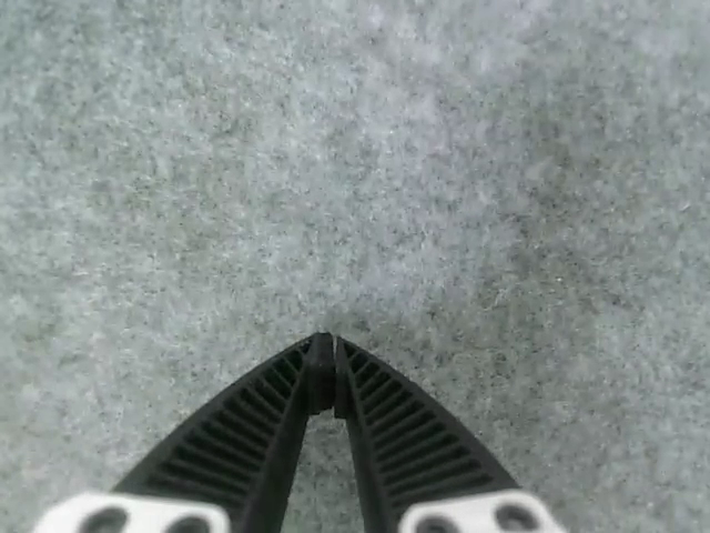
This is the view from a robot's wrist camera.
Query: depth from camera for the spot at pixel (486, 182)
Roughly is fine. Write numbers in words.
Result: fifteen centimetres
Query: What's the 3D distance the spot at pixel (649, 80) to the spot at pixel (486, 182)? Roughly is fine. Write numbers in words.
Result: six centimetres
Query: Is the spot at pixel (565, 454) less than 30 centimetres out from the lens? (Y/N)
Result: Y
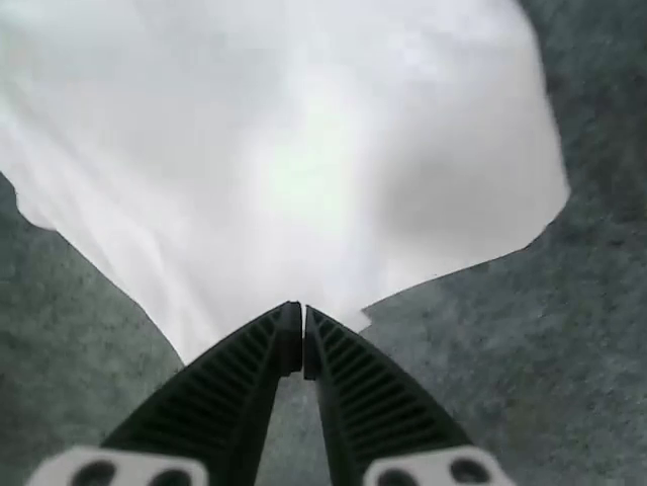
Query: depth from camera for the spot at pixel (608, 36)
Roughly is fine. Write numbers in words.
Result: fifteen centimetres
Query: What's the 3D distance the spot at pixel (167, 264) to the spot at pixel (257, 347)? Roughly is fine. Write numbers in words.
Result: nine centimetres
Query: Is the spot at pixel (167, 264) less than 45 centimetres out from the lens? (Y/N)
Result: Y
